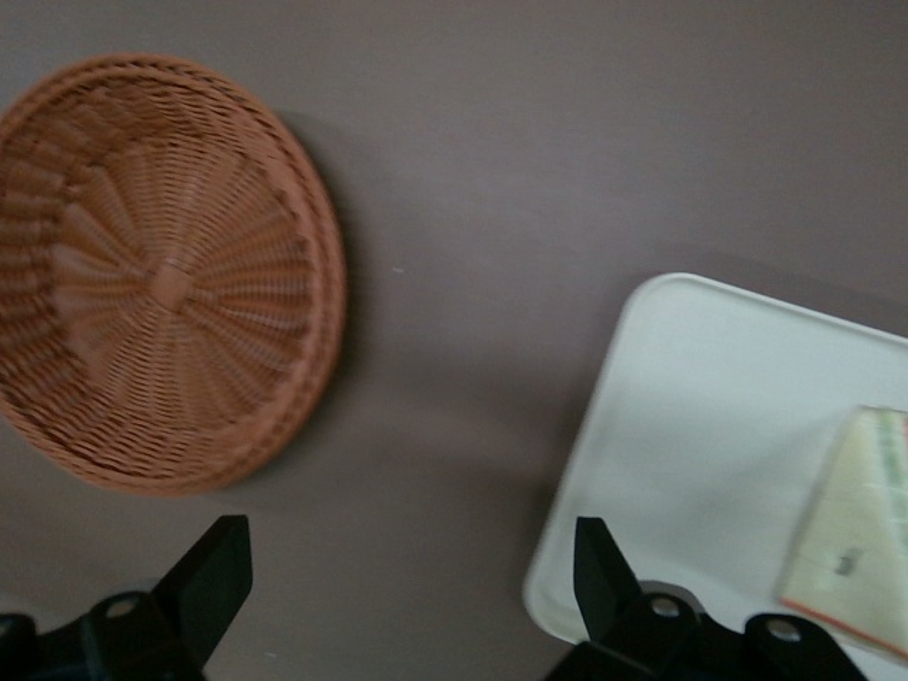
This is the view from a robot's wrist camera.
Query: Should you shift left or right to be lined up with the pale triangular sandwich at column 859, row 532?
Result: Right
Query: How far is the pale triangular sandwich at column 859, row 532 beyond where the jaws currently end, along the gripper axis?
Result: 17.1 cm
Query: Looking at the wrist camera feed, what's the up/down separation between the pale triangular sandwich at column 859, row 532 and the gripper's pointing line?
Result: 9.6 cm down
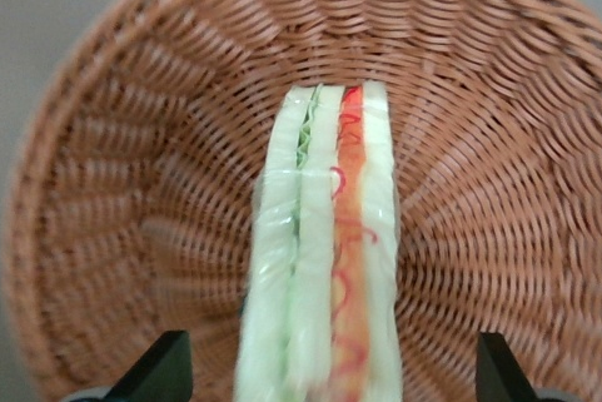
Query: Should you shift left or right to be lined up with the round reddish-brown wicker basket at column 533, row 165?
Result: Right
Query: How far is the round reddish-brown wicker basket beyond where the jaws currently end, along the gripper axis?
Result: 8.7 cm
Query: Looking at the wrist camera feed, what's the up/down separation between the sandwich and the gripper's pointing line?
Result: 3.0 cm up
